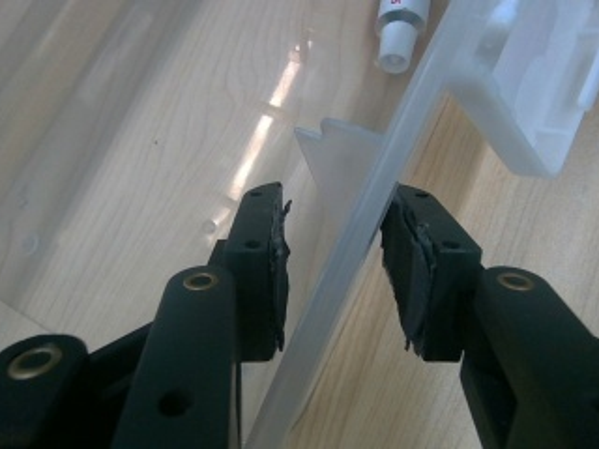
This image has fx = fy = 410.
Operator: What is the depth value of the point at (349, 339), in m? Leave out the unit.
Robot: 0.157
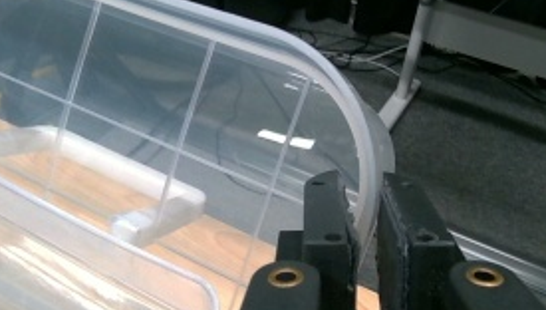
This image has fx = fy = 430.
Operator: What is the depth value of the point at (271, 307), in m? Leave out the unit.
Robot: 0.064
